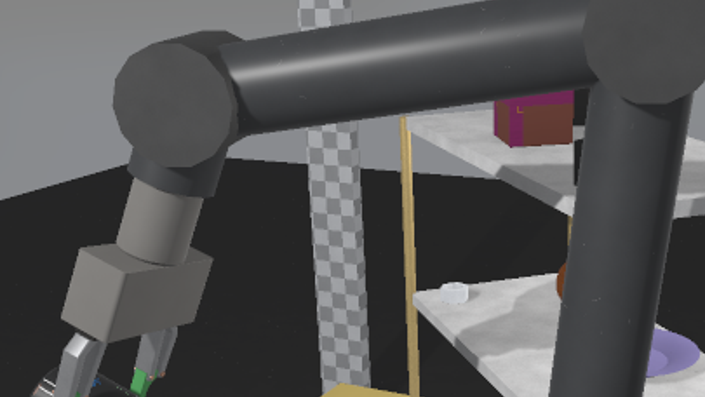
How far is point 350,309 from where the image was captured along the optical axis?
111.69 inches

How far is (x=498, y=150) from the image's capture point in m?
1.094

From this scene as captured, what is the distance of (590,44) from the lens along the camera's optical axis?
0.693 meters

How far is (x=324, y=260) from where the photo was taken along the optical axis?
284.4cm

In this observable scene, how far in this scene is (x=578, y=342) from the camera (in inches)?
30.05

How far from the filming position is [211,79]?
2.574ft

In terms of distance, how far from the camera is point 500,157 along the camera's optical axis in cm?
105.9

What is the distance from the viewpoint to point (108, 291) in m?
0.818

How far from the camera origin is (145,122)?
0.804 metres

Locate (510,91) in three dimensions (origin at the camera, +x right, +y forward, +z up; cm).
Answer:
(11.0, 74.7, 7.4)
